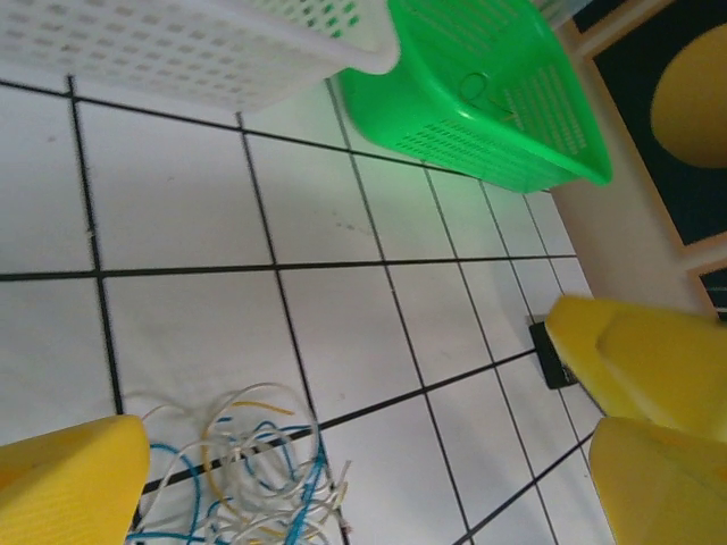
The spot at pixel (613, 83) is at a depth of 64.6 cm.
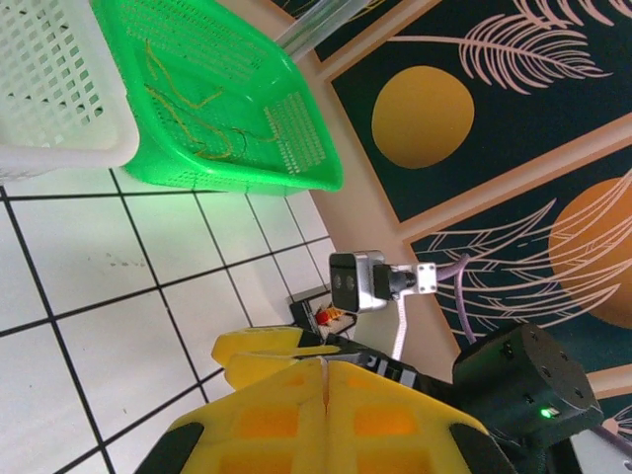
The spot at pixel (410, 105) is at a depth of 69.9 cm.
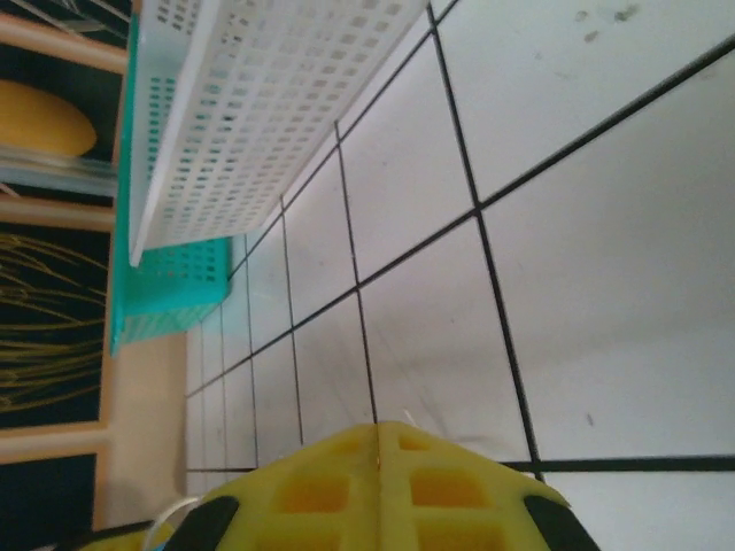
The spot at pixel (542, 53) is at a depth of 16.5 cm.
